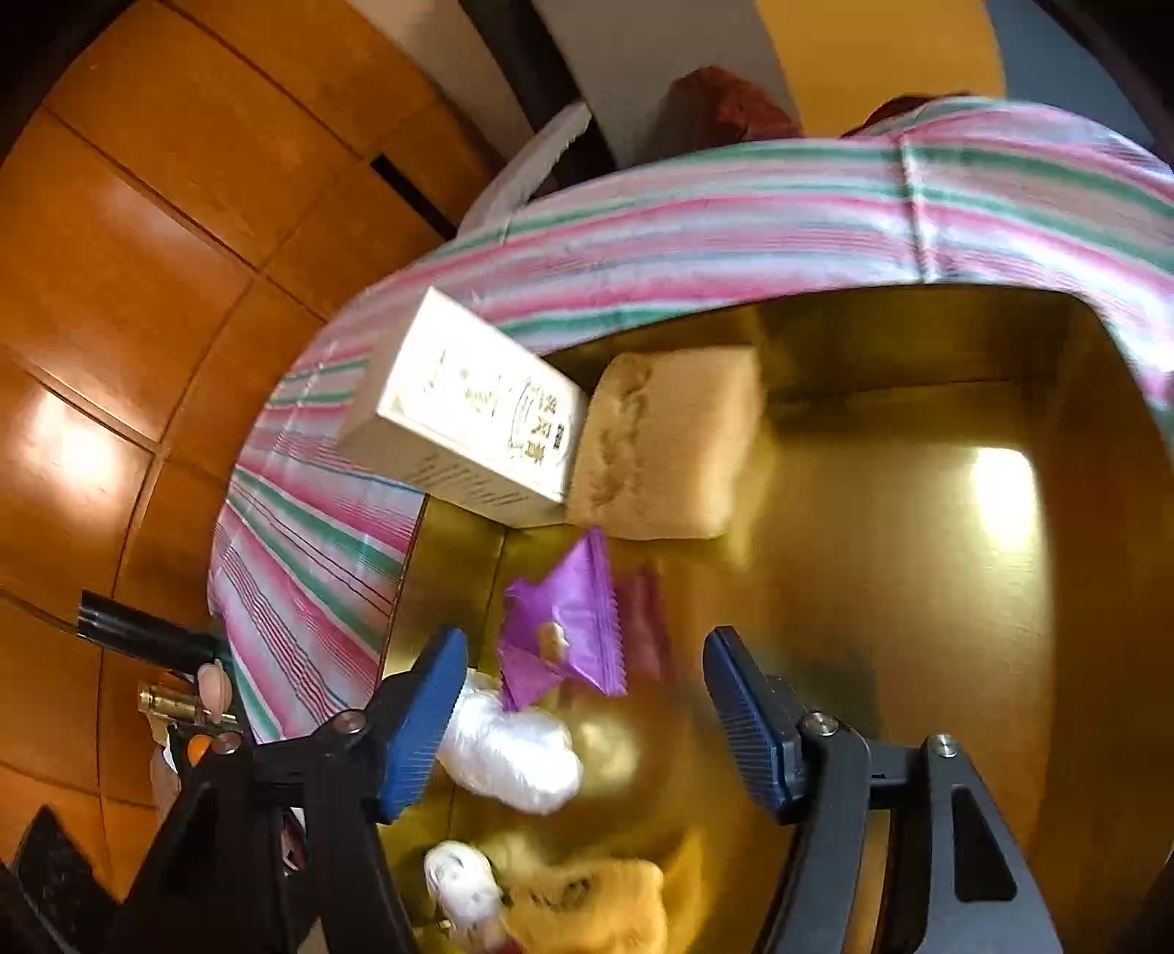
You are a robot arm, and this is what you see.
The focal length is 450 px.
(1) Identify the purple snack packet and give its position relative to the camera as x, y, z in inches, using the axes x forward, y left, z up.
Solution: (5.6, 0.3, -1.4)
